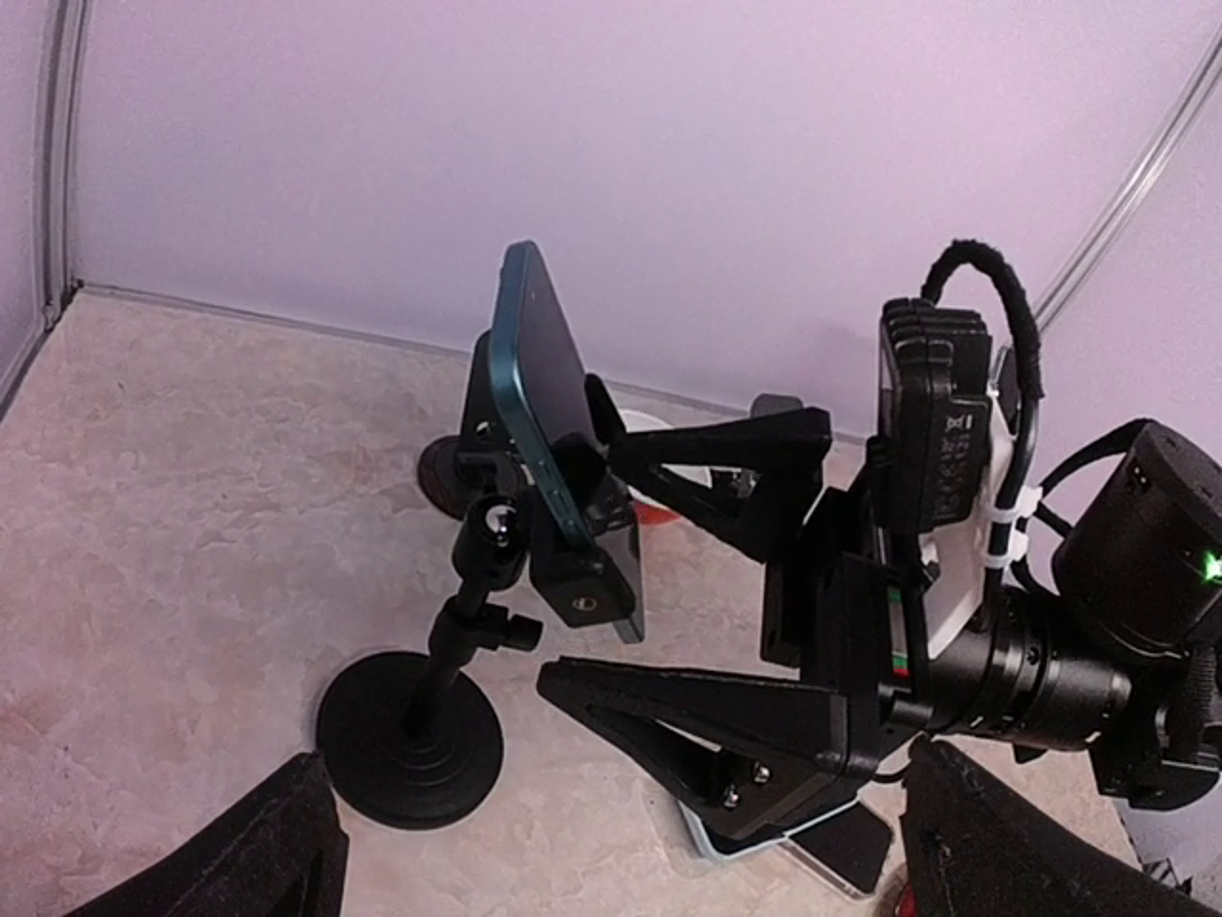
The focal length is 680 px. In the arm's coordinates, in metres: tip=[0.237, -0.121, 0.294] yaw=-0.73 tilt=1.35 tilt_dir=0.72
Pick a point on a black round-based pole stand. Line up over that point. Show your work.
Black round-based pole stand: at (409, 778)
Going straight down, the gripper lands: below the image
Error right in the image ≈ 0.003 m
Error up in the image ≈ 0.102 m
Image right, in the arm's axes = (cos(yaw), sin(yaw)) = (cos(-0.73), sin(-0.73)) = (0.745, -0.667)
Image up, in the arm's axes = (-sin(yaw), cos(yaw)) = (0.667, 0.745)
Move = error right * image right + error up * image up = 0.003 * (0.745, -0.667) + 0.102 * (0.667, 0.745) = (0.070, 0.074) m
Target = tip + move = (0.237, -0.121) + (0.070, 0.074) = (0.307, -0.047) m
Length of the move = sqrt(0.070^2 + 0.074^2) = 0.102 m
Already lined up (within 0.02 m)? 0.102 >= 0.02, so no
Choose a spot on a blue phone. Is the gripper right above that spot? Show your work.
Blue phone: at (524, 371)
Going straight down, the gripper lands: below the image
Error right in the image ≈ -0.023 m
Error up in the image ≈ 0.103 m
Image right, in the arm's axes = (cos(yaw), sin(yaw)) = (cos(-0.73), sin(-0.73)) = (0.745, -0.667)
Image up, in the arm's axes = (-sin(yaw), cos(yaw)) = (0.667, 0.745)
Move = error right * image right + error up * image up = -0.023 * (0.745, -0.667) + 0.103 * (0.667, 0.745) = (0.052, 0.092) m
Target = tip + move = (0.237, -0.121) + (0.052, 0.092) = (0.289, -0.029) m
Length of the move = sqrt(0.052^2 + 0.092^2) = 0.106 m
Lined up (within 0.02 m)? 0.106 >= 0.02, so no
